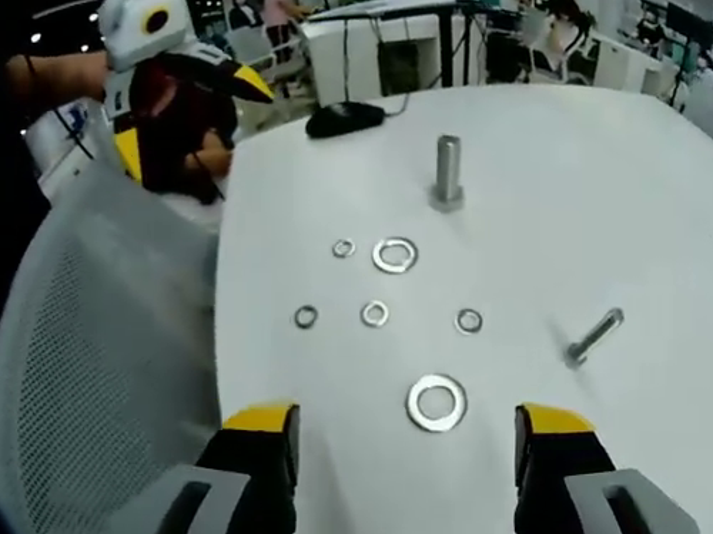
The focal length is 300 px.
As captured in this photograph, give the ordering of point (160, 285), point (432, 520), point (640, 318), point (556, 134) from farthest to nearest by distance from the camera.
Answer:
point (556, 134)
point (160, 285)
point (640, 318)
point (432, 520)

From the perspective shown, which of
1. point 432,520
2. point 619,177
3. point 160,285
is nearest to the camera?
point 432,520

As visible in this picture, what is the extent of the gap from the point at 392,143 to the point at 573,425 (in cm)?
34.1

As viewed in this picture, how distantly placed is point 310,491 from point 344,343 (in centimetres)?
9.9

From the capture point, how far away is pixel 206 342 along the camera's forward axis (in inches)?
9.10

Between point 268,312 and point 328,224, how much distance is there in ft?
0.315

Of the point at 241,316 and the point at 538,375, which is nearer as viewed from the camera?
the point at 538,375

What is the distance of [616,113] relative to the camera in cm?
37.0

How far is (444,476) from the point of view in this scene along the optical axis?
0.431 ft

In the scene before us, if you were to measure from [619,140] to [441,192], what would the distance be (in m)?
0.360

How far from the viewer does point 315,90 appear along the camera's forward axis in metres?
2.007

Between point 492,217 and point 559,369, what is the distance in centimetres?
14.1

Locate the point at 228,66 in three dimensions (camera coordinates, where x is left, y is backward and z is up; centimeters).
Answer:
(12.5, -22.0, 18.7)

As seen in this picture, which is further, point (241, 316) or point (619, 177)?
point (619, 177)

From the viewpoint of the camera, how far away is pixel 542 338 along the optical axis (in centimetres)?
16.8

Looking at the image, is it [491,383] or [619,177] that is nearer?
[491,383]

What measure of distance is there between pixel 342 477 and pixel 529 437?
114mm

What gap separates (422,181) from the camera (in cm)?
28.6

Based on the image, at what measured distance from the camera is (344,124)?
371mm

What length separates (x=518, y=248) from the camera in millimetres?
216

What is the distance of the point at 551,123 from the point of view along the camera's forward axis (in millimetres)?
343

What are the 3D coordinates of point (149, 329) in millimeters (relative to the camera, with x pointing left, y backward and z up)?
(164, -193, -46)

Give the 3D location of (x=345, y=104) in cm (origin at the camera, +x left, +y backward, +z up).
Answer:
(2.0, -38.2, 22.7)
